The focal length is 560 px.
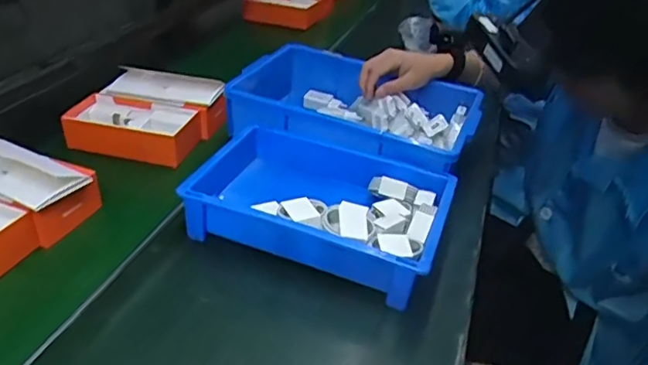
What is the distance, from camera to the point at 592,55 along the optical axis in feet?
1.704

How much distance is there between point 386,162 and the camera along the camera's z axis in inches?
30.90

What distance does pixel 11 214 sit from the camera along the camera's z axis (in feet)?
2.171

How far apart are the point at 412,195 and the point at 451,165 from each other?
2.79 inches

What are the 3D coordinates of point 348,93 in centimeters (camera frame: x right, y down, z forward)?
(4.5, -16.5, 102.9)

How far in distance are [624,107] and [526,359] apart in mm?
548

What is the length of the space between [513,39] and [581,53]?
69 mm

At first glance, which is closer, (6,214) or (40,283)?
(6,214)

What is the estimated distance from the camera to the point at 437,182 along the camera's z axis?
0.765m

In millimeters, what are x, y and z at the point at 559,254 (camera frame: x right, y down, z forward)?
(380, 117, 900)

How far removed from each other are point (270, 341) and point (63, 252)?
35.5cm

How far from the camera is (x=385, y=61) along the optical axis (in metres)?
0.897

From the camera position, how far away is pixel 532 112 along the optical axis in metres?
1.356

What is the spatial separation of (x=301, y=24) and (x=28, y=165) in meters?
0.923

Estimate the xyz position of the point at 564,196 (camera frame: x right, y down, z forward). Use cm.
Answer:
(38.2, 2.2, 88.7)

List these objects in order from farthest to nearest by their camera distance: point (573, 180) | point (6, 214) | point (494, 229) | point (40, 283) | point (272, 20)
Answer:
point (272, 20) → point (494, 229) → point (573, 180) → point (40, 283) → point (6, 214)

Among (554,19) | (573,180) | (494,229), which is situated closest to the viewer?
(554,19)

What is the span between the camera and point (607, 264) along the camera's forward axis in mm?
818

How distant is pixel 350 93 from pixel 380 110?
0.460 ft

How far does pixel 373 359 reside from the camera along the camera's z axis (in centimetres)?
56.5

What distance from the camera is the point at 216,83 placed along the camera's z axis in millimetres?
926

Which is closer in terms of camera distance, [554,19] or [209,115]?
[554,19]

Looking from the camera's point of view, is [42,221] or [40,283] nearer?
[42,221]
